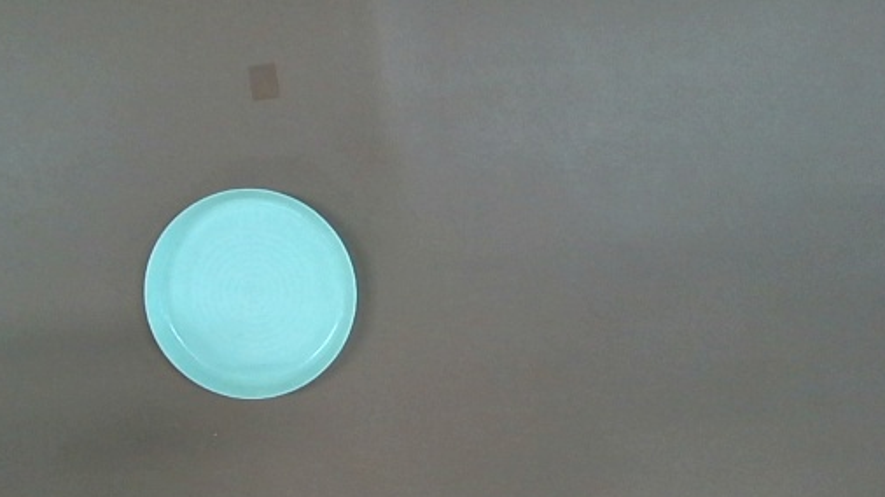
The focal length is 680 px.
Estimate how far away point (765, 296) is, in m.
0.60
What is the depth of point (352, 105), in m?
0.59
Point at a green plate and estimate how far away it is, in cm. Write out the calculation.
Position in the image: (250, 291)
Edges: (146, 294), (355, 294)
Apparent size = 355 - 146 = 209 px
True size: about 18.4 cm
Depth = focal length * true size / apparent size = 680 * 18.4 / 209 = 59.9 cm
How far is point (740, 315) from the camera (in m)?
0.60
